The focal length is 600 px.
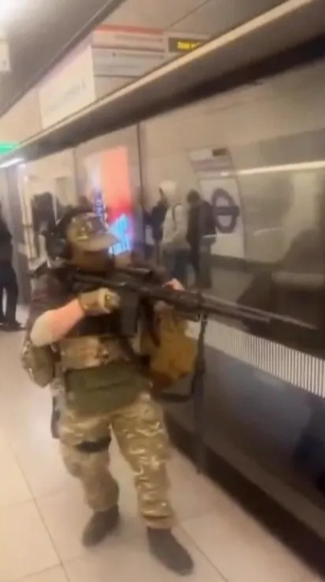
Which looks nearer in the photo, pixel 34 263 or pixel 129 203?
pixel 129 203

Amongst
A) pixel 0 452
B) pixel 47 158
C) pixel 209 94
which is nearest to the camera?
pixel 209 94

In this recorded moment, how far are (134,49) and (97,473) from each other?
1.19m

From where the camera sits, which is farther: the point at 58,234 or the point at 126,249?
the point at 126,249

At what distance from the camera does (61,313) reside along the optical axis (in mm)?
1497

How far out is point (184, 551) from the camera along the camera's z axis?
1.60m

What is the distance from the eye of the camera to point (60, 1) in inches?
83.3

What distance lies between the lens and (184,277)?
6.73 ft

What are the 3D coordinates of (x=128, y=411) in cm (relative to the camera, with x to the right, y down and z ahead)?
(-9, 32, 159)

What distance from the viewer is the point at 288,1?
1.02 meters

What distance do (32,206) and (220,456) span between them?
9.39 feet

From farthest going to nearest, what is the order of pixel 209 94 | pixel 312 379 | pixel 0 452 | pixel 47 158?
pixel 47 158
pixel 0 452
pixel 209 94
pixel 312 379

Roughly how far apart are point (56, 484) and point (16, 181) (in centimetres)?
329

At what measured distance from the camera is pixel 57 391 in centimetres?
169

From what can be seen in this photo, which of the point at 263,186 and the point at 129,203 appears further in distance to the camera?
the point at 129,203

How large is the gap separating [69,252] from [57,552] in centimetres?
84

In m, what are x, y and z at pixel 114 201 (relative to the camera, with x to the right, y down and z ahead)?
(-0.20, -0.38, 2.56)

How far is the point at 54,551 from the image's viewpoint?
1.69 meters

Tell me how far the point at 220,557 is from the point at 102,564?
315 mm

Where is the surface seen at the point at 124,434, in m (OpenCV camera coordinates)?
(-0.10, 0.38, 1.61)

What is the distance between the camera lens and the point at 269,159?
5.44 ft

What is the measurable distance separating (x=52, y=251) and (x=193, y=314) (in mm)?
419

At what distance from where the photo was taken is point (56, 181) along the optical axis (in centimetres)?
349
